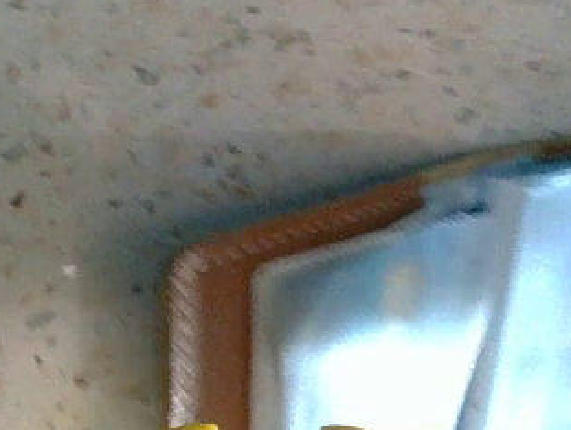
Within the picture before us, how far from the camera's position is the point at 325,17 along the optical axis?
120mm

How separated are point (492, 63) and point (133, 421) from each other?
9.8 cm

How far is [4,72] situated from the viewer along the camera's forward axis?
0.094m

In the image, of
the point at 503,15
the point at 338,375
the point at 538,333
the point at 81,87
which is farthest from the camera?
the point at 538,333

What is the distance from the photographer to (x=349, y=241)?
0.121 metres

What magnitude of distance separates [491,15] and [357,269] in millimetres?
60

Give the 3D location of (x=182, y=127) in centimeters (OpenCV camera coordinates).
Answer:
(-1.6, -1.4, 11.2)

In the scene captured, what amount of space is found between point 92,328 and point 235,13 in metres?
0.055

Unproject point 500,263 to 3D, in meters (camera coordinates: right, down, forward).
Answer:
(0.044, 0.010, 0.149)

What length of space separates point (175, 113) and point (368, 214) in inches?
1.48

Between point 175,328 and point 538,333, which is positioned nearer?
point 175,328

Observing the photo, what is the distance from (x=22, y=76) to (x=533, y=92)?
108 millimetres

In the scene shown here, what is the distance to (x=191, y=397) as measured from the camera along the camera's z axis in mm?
110

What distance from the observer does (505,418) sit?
167 millimetres

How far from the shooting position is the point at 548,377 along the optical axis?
0.574 ft

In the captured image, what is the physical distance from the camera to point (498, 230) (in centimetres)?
14.6

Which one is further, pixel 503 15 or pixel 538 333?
pixel 538 333

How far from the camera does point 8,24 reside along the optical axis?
0.303 feet

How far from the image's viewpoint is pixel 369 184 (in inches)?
5.45

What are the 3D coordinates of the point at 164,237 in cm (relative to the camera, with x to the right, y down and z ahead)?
(-2.0, 0.4, 11.7)

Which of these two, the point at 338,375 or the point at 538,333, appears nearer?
the point at 338,375

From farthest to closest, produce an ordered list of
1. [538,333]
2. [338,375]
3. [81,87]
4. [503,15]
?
[538,333], [503,15], [338,375], [81,87]
